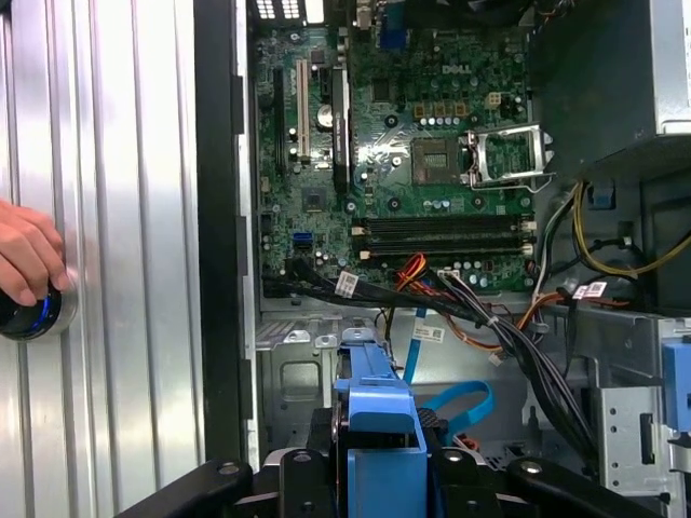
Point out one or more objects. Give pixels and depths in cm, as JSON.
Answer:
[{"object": "bench", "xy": [131, 216], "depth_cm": 40.3}, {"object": "blue-ringed knob", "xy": [32, 313], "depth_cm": 36.1}, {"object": "motherboard", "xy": [400, 141], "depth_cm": 38.6}]

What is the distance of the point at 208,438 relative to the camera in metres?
0.222

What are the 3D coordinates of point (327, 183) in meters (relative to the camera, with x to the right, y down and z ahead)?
(-0.014, -0.071, 0.385)

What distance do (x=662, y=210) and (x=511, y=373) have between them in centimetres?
19.7

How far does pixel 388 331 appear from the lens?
0.332 meters

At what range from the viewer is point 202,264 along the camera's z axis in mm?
224

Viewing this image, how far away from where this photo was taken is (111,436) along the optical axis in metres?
0.398

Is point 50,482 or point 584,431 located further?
point 50,482

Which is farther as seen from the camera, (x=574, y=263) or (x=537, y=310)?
(x=574, y=263)

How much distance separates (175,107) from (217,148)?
225 mm

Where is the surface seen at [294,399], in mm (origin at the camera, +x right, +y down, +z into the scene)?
(-45, 125, 394)

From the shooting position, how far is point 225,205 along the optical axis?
22.5 cm

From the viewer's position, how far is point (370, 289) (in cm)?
30.9

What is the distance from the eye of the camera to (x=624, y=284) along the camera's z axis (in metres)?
0.389

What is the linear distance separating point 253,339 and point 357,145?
0.222 metres

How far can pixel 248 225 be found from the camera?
0.231 m

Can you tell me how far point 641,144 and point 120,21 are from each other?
0.455m

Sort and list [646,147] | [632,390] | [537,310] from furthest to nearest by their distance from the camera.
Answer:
[537,310]
[646,147]
[632,390]
